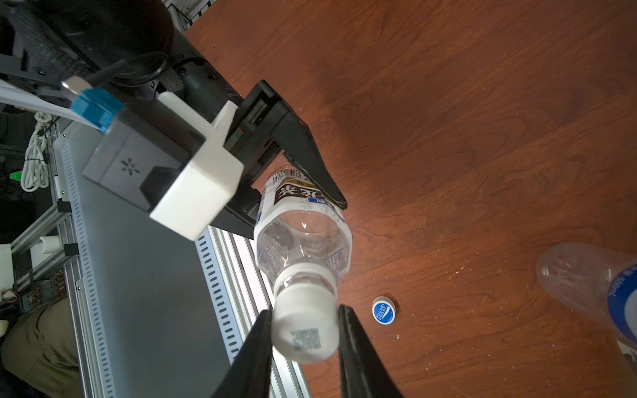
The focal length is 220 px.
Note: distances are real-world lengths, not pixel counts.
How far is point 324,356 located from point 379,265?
270mm

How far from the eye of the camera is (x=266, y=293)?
0.40 m

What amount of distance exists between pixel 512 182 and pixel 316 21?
40.3cm

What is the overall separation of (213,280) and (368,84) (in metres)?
0.45

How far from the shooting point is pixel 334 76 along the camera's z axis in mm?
395

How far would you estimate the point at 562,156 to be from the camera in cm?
28.2

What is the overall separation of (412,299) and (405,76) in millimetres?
320

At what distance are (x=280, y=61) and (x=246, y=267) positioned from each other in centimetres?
37.5

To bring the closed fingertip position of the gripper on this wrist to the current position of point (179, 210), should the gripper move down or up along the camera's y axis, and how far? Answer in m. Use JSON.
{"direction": "up", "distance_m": 0.045}

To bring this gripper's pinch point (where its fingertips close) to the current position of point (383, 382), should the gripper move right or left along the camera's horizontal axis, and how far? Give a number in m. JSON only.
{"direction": "right", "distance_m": 0.020}

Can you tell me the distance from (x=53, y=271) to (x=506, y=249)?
40.17 inches

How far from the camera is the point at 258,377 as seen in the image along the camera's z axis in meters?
0.07

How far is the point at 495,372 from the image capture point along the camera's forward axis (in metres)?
0.29

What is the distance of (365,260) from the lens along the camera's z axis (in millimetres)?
351

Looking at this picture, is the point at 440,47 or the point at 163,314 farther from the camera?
the point at 163,314

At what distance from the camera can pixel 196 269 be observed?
0.46 m

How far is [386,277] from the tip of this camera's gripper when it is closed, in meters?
0.28

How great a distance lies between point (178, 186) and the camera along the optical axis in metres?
0.09

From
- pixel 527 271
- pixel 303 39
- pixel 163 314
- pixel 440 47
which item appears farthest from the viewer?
pixel 163 314

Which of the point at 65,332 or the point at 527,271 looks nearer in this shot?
the point at 527,271

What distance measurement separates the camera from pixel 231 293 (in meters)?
0.43

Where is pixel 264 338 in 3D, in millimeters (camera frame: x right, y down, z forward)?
(-15, 47, 79)

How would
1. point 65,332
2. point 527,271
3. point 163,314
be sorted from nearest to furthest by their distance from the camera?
point 527,271, point 163,314, point 65,332

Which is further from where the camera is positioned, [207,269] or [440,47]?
[207,269]

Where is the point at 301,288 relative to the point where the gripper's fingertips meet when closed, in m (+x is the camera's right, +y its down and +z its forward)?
(-0.003, -0.012, 0.005)

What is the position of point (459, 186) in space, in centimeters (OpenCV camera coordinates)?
(21.6, -1.2, 31.7)

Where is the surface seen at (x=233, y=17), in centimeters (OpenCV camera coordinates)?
(-16.1, -36.3, 48.7)
